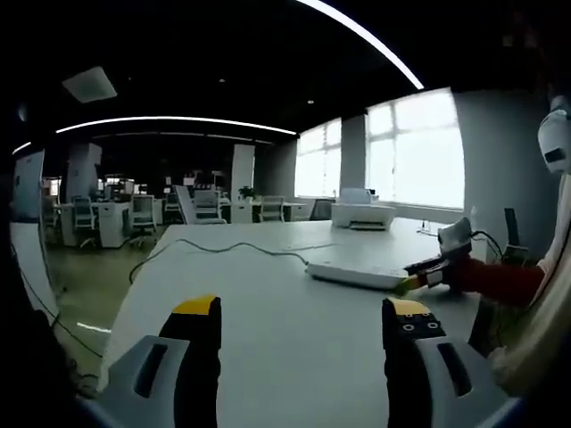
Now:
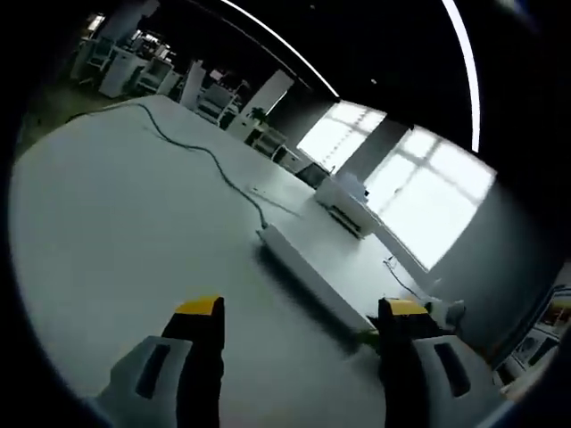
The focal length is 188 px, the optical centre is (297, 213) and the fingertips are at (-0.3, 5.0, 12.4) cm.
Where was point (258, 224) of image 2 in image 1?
[303, 266]
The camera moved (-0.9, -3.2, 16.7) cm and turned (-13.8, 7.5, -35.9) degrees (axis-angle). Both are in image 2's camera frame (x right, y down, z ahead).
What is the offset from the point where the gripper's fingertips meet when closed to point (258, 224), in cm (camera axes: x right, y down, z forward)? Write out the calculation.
Match in image 1: (303, 266)
Lens distortion: small
With the camera's turn undone = (303, 266) rotated by (13.8, -7.5, 35.9) degrees = (262, 209)
Parallax in y = 209 − 224 = -15 px
Pixels from centre = 209 − 213 = -4 px
Depth = (focal length × move down − pixels from centre × move ahead) ÷ parallax = (188 × (-3.2) − (-4) × 16.7) ÷ (-15) = (-601.6 − (-66.8)) ÷ (-15) = -534.8 ÷ (-15) = 35.7 cm
Right of the camera ≈ -7.7 cm
Down from the camera ≈ 2.1 cm
Offset = (right, down, depth) − fingertips = (-7.7, 2.1, 35.7) − (-0.3, 5.0, 12.4) = (-7.4, -2.9, 23.3) cm
Between the fingers? no
